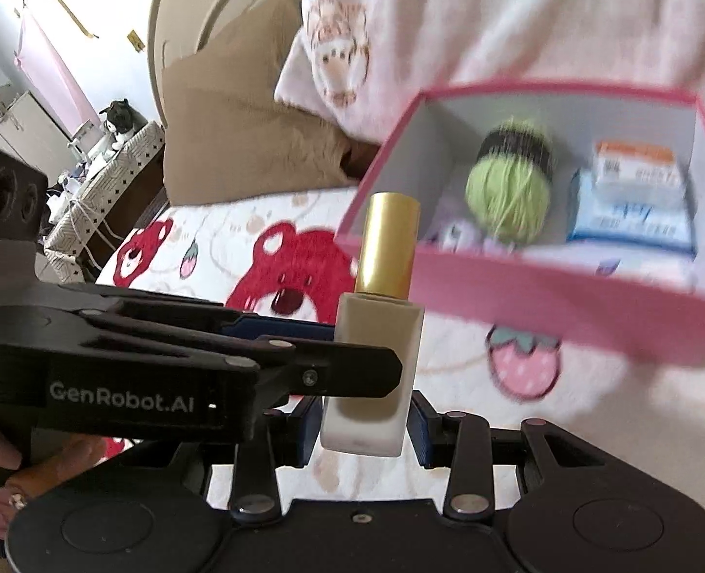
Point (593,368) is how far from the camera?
24.7 cm.
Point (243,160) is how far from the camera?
57.8 cm.
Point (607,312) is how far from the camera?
19.4 cm.
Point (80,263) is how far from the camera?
116.4 cm.
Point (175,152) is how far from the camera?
70.2 cm.
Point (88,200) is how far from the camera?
112.1 cm.
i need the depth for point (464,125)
35.4 cm.
